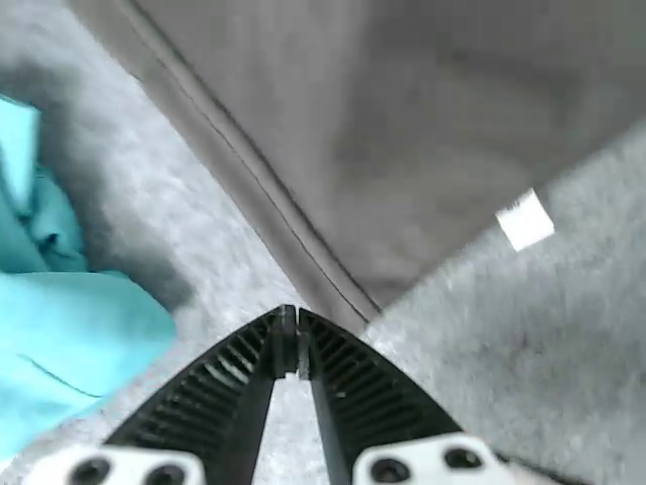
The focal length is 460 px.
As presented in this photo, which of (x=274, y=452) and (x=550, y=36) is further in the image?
(x=274, y=452)

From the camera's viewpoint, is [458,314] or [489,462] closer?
[489,462]

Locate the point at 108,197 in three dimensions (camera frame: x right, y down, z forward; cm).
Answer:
(-8.4, -1.7, 19.0)

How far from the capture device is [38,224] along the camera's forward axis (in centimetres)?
17.6

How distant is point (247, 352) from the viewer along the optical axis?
0.108 meters

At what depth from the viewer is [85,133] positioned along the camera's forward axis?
18.3cm

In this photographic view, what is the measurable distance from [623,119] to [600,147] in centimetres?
1.2

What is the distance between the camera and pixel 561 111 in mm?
163

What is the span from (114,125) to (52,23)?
0.139 feet

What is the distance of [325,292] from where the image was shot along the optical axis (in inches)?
7.48

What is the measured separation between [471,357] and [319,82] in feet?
0.411

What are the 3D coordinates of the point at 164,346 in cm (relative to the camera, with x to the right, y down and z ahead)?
(-5.9, 4.3, 18.3)

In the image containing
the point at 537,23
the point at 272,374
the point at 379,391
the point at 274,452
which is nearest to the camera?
the point at 379,391

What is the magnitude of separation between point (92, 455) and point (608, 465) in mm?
211

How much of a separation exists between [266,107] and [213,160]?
0.030 m

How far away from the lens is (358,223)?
0.594ft

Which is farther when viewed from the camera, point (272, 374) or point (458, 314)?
point (458, 314)

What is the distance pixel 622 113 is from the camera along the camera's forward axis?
161mm

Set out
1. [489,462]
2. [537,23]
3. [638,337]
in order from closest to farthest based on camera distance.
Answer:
[489,462], [537,23], [638,337]

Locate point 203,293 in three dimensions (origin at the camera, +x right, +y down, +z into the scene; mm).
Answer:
(-47, 24, 196)

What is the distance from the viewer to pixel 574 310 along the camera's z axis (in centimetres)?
18.1

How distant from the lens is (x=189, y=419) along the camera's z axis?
3.37 inches

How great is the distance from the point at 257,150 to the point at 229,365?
0.323 feet
